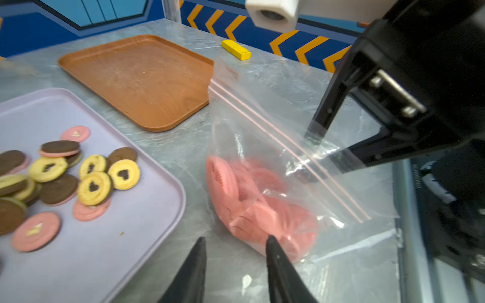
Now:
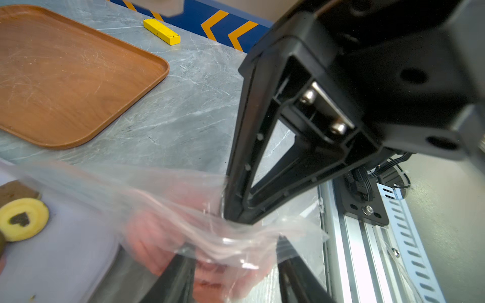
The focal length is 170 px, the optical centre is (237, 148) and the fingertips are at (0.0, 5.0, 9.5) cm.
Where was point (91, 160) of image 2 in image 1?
[171, 143]
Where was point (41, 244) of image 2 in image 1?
[133, 196]
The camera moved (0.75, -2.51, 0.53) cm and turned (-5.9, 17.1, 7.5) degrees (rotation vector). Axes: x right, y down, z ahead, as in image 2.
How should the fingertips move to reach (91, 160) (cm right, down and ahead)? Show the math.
Same point in image 1: (171, 143)
Lens distortion: small
Without the rotation = (171, 143) rotated by (5.9, -17.1, -7.5) degrees = (101, 137)
Parallax in y = 137 - 160 = -23 px
Pixels from centre = 137 - 148 = -11 px
Depth = (focal length · move down - pixels from centre · move ahead) / parallax = (170 · (-2.51) - (-11) · 0.53) / (-23) = (-426.7 - (-5.83)) / (-23) = -420.87 / (-23) = 18.3 cm
Right of the camera = (x - centre x) · depth / focal length = (91 - 237) · 18.3 / 170 = -15.7 cm
Down from the camera = (y - centre y) · depth / focal length = (160 - 148) · 18.3 / 170 = 1.3 cm
Offset = (right, down, depth) - fingertips = (-15.7, 1.3, 18.3) - (0.0, 5.0, 9.5) = (-15.7, -3.7, 8.8) cm
Would closing now pinch that exact spot? no
